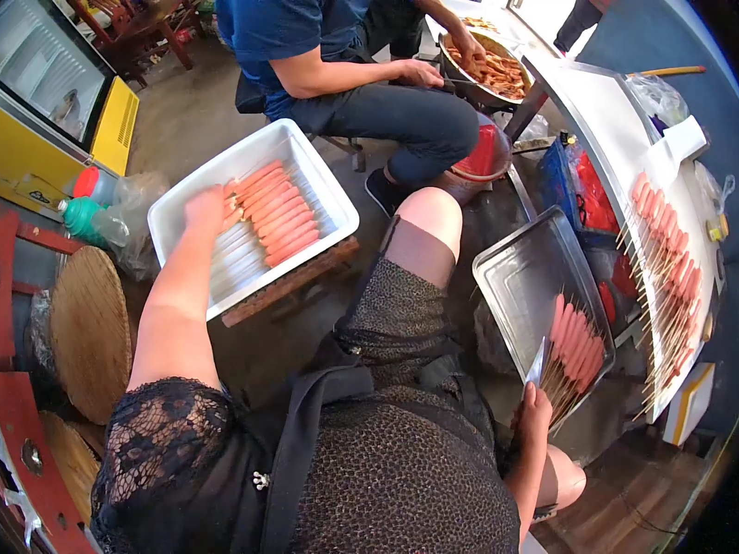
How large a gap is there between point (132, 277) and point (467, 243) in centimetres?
114.7

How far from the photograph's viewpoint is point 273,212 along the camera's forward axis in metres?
0.539

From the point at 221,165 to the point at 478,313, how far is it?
71.1cm

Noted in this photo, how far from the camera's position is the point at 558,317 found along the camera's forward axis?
0.574 metres

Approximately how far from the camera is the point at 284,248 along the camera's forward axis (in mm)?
534

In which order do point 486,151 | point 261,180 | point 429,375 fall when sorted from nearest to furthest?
point 429,375 < point 261,180 < point 486,151

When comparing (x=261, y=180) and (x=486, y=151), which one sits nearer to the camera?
(x=261, y=180)

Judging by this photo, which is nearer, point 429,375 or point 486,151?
point 429,375

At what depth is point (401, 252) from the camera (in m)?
0.413

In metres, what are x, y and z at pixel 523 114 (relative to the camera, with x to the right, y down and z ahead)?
(0.425, -0.426, 0.588)

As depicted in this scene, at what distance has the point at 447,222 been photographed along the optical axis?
0.411 meters

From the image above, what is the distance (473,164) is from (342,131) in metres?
0.355

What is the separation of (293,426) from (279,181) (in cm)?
49.3

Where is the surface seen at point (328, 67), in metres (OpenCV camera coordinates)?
(-0.066, -0.384, 0.413)

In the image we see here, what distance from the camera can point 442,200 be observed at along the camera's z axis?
41.3 centimetres

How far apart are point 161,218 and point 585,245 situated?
1.378m

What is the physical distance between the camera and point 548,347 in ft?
1.897

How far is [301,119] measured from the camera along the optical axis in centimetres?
54.1

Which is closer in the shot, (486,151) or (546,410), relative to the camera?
(546,410)

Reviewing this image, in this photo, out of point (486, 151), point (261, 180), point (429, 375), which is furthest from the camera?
point (486, 151)

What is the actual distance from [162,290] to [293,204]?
12.76 inches

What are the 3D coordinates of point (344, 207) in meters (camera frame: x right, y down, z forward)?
(-0.041, -0.116, 0.462)

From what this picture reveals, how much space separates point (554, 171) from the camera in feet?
2.643
